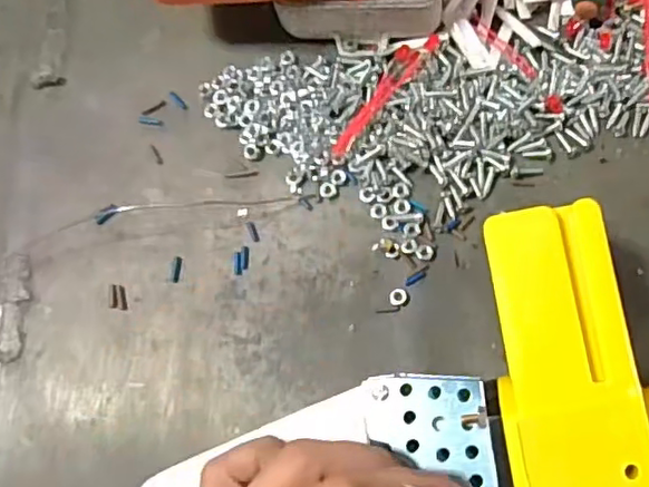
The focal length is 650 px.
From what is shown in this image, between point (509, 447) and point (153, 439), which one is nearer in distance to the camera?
point (509, 447)

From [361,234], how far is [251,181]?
0.185 ft

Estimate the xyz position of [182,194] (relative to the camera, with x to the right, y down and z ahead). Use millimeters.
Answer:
(-59, -22, 307)

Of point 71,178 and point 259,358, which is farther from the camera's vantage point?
point 71,178

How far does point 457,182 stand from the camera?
28.2cm

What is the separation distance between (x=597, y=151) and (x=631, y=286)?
0.065 m

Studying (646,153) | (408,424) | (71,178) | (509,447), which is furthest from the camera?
(71,178)

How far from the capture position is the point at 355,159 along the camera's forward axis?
292mm

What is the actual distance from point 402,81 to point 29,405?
7.98 inches

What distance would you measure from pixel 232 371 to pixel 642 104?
215mm

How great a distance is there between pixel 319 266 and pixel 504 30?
14.1 cm

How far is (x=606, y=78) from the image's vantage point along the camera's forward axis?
28.3 cm

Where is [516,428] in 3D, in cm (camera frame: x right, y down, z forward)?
(6.4, 6.1, 20.6)

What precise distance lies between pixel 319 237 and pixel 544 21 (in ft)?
0.493

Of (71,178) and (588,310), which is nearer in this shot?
(588,310)

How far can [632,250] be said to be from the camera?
0.262m

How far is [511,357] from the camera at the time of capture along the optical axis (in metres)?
0.213

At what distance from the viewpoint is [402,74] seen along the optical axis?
0.979ft

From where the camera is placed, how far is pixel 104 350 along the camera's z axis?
0.289 metres

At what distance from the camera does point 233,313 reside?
28.6 cm

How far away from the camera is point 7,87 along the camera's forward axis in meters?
0.333

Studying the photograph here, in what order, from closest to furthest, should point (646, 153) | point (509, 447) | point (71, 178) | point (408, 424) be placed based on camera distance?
1. point (509, 447)
2. point (408, 424)
3. point (646, 153)
4. point (71, 178)

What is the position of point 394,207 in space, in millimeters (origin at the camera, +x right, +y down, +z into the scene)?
(32, -16, 285)
